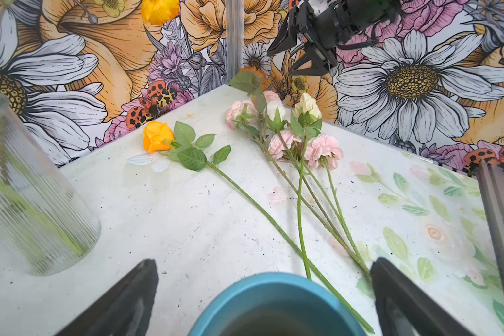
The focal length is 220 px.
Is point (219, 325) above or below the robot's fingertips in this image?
below
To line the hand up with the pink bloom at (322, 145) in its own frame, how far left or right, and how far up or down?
right 111 millimeters; down 104 millimeters
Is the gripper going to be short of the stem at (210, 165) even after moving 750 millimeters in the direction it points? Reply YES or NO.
NO
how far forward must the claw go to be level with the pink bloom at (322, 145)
329 millimeters
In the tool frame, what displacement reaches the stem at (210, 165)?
left 107 millimeters; down 135 millimeters; forward 306 millimeters
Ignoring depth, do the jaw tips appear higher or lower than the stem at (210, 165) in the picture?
lower
